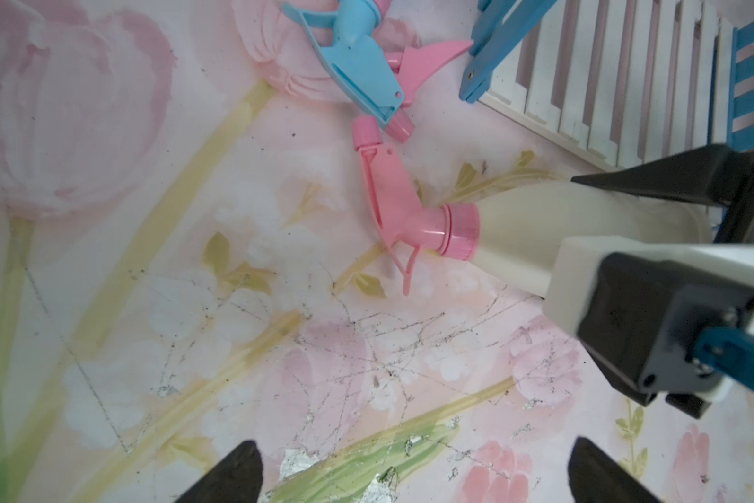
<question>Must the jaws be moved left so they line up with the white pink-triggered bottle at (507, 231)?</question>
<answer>No.</answer>
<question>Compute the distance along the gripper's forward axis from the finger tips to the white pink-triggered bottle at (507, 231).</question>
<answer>Approximately 100 mm.</answer>
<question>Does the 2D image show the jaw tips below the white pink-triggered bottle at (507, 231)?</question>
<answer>Yes.</answer>
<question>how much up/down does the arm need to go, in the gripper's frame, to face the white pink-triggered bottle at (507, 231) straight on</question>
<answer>Up 31 mm.</answer>
